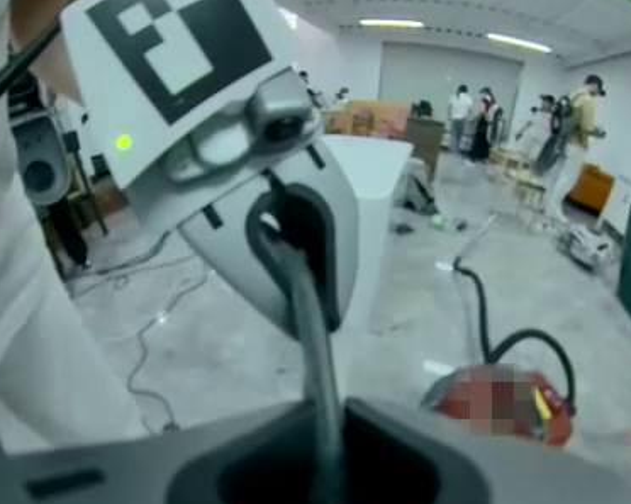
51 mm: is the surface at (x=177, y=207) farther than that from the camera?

Yes

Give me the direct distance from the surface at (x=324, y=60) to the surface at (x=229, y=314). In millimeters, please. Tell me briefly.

Straight line: 7230 mm.

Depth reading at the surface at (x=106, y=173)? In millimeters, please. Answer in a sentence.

I'd say 2495 mm.

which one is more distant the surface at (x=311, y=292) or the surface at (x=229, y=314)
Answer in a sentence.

The surface at (x=229, y=314) is further.

